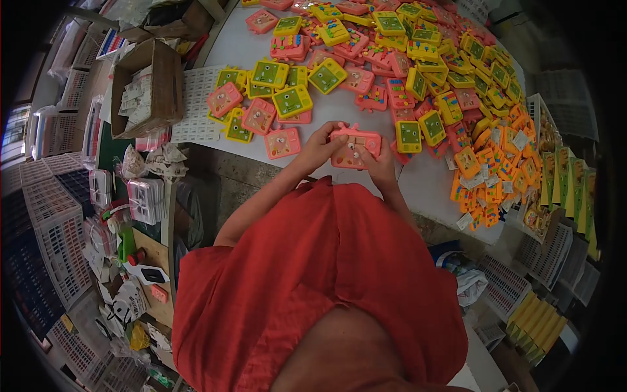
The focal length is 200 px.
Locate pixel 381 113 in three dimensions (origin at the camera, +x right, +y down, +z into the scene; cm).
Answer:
(24.8, -29.3, 56.8)

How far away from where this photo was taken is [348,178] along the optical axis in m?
0.62

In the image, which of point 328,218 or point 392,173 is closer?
point 328,218

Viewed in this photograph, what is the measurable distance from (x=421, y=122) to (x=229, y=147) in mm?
628

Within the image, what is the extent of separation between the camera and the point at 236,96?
0.52 m

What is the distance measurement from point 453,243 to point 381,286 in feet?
5.42

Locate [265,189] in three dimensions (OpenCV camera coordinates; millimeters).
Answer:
(-75, -26, 372)

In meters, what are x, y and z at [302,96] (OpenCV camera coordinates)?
(-0.007, -0.308, 0.521)

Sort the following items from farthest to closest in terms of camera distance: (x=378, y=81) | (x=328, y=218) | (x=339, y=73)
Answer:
(x=378, y=81) → (x=339, y=73) → (x=328, y=218)

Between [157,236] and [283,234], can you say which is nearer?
[283,234]

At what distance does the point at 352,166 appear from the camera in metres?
0.42

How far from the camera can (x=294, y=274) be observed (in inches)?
8.01

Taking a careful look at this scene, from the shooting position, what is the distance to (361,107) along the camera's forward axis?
56.7 cm

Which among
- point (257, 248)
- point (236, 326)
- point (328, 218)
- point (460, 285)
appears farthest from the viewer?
point (460, 285)

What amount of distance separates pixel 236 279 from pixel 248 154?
0.50m

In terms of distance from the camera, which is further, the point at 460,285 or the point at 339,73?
the point at 460,285

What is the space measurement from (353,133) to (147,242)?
3.193ft

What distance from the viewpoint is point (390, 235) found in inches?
10.19

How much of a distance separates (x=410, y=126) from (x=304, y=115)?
33.4 centimetres

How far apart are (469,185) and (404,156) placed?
0.30 meters

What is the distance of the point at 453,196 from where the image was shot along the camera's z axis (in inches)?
22.91

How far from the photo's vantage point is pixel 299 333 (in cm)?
14.8

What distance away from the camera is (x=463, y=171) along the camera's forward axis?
551 millimetres
